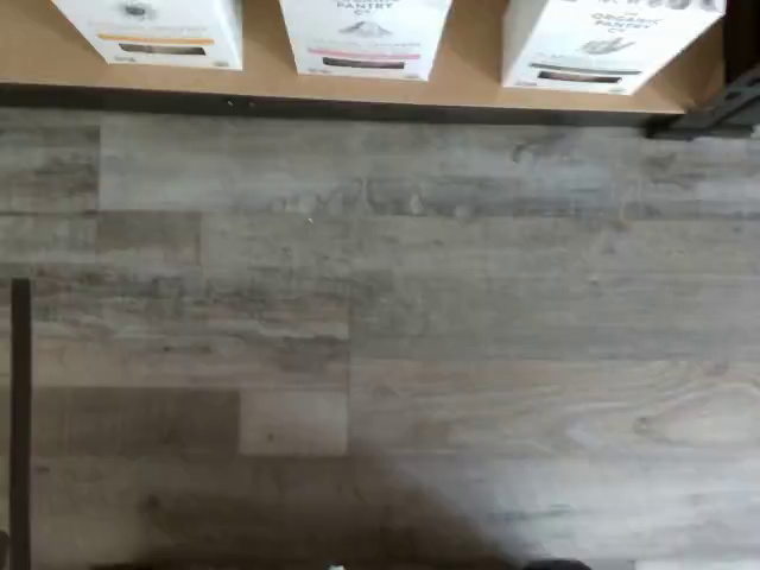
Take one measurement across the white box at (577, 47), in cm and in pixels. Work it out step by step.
Real span: about 15.7 cm
Endpoints: (502, 47), (686, 47)
Apparent span = 686 - 502 = 184 px
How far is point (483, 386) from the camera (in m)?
0.718
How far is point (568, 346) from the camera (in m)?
0.725
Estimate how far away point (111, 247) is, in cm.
71.0
